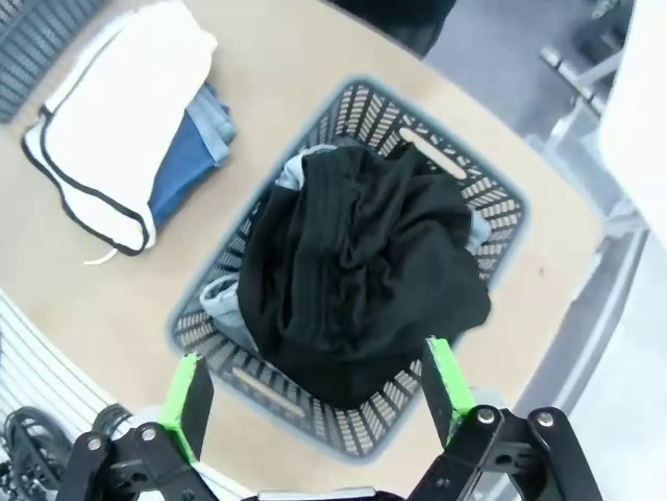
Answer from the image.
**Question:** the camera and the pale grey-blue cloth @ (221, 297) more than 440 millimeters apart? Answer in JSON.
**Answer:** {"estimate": false}

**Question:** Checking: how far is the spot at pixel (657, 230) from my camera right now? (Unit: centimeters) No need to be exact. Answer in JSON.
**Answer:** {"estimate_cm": 52}

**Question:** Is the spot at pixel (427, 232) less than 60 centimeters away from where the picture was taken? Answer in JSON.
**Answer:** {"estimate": true}

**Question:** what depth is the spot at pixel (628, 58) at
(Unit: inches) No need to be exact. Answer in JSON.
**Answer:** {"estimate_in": 21}

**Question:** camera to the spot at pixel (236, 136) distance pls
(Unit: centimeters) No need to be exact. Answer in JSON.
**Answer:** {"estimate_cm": 43}

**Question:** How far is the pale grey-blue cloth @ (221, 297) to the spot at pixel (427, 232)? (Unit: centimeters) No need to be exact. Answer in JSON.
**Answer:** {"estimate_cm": 19}

